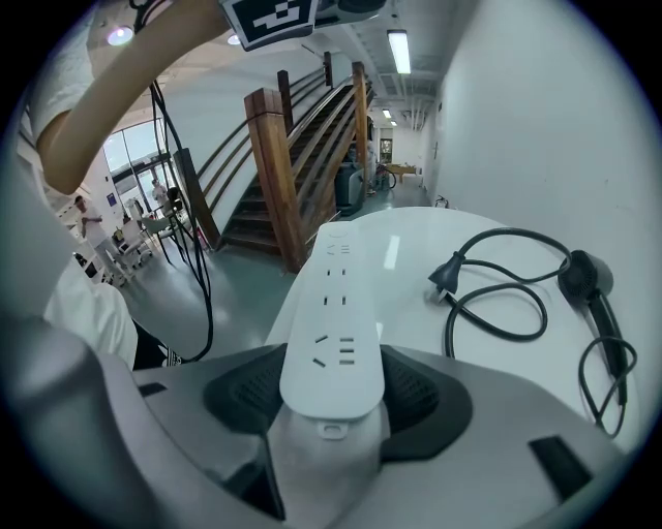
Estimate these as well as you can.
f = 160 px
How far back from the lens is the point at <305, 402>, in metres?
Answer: Roughly 0.064 metres from the viewpoint.
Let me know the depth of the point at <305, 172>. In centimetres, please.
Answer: Approximately 121.3 centimetres.
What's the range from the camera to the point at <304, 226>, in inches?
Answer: I'd say 57.1 inches.
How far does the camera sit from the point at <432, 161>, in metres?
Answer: The point at <432, 161> sits about 2.492 metres away.
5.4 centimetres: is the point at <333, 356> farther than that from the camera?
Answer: yes
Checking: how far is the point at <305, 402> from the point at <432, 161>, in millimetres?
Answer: Close to 3857 millimetres.
